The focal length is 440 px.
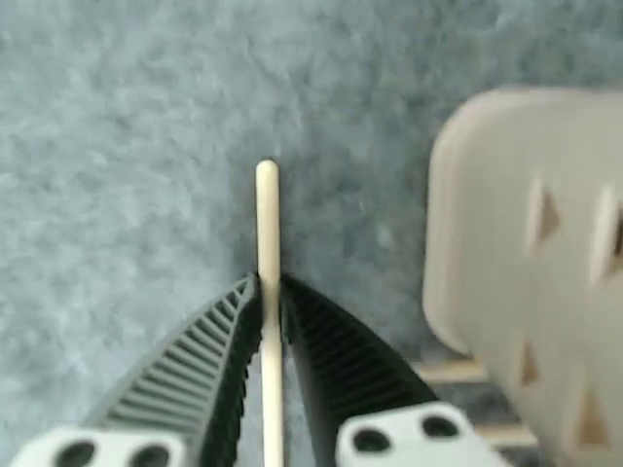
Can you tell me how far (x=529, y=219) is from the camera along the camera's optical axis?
0.08m

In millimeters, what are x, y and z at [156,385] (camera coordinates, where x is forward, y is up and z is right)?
(86, -29, -30)

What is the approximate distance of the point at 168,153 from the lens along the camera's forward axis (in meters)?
0.12

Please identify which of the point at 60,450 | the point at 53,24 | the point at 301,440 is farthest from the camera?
the point at 301,440

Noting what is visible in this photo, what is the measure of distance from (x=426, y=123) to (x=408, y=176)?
1.5 cm

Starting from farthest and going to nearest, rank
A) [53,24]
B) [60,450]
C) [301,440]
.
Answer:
1. [301,440]
2. [53,24]
3. [60,450]

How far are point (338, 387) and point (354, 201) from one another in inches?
2.09

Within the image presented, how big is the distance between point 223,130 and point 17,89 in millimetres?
53

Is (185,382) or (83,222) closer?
(185,382)

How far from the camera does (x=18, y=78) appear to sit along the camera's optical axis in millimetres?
112

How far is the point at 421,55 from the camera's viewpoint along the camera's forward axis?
11.3cm

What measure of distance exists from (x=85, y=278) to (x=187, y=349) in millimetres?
48

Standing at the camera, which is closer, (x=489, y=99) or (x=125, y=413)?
(x=125, y=413)

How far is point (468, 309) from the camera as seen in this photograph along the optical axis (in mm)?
109

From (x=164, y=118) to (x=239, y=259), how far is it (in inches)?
1.67

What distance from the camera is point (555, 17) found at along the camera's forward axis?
113 mm

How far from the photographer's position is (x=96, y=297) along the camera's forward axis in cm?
12.6

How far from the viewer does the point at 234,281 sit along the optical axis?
0.13m

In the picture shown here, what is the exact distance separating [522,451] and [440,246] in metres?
0.07

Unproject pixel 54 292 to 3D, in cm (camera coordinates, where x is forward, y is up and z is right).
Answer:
(12.5, -1.6, -7.2)

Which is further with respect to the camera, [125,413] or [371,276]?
[371,276]

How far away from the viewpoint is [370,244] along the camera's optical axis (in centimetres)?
12.5

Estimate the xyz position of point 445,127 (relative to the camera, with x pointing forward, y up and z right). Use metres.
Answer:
(0.118, 0.029, 0.036)
